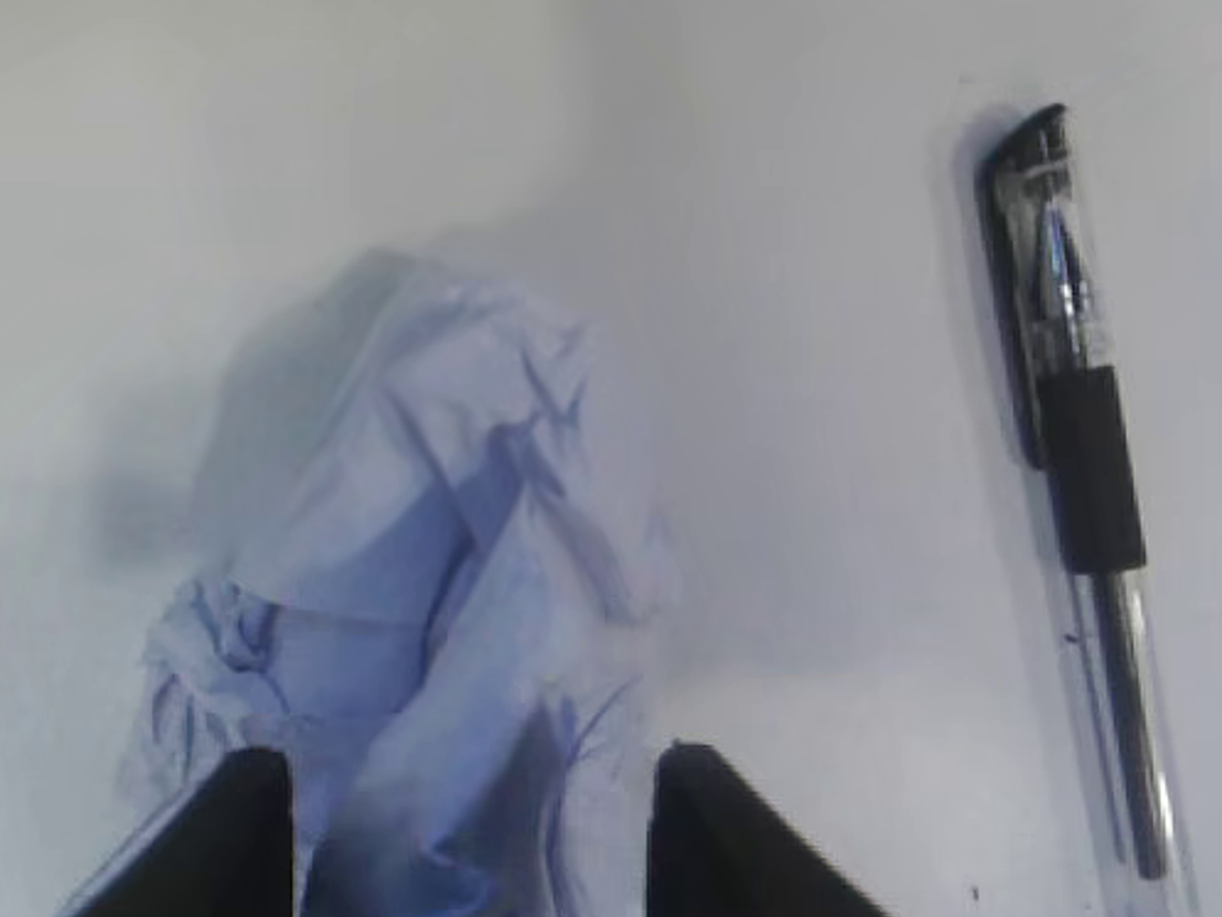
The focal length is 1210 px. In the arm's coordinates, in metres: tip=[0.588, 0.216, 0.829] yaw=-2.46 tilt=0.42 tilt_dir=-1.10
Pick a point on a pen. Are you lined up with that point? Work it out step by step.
Pen: at (1068, 389)
Going straight down, the gripper lands at: (454, 800)
Error right in the image ≈ 0.093 m
Error up in the image ≈ 0.054 m
Image right, in the arm's axes = (cos(yaw), sin(yaw)) = (cos(-2.46), sin(-2.46)) = (-0.777, -0.630)
Image up, in the arm's axes = (-sin(yaw), cos(yaw)) = (0.630, -0.777)
Move = error right × image right + error up × image up = 0.093 × (-0.777, -0.630) + 0.054 × (0.630, -0.777) = (-0.038, -0.101) m
Target = tip + move = (0.588, 0.216) + (-0.038, -0.101) = (0.550, 0.115) m
Distance to move = √((-0.038)² + (-0.101)²) = 0.108 m
Lined up (within 0.02 m)? 0.108 ≥ 0.02, so no
